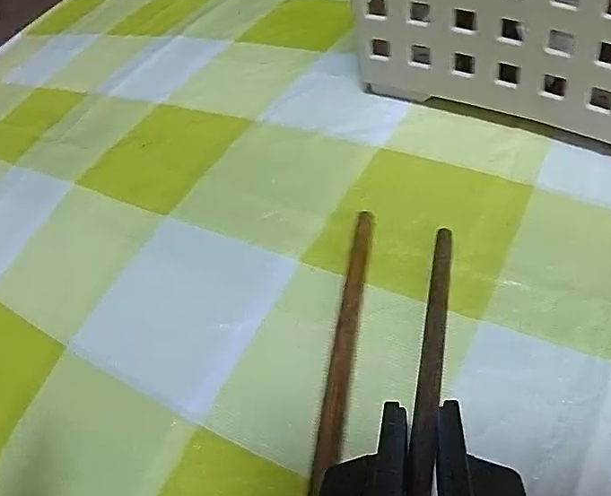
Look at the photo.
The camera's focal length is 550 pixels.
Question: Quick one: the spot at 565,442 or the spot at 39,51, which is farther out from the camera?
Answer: the spot at 39,51

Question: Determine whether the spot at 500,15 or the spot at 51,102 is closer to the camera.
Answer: the spot at 500,15

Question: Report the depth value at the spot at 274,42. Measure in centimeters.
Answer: 26.9 centimeters

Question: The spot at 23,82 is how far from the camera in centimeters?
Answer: 31.3 centimeters

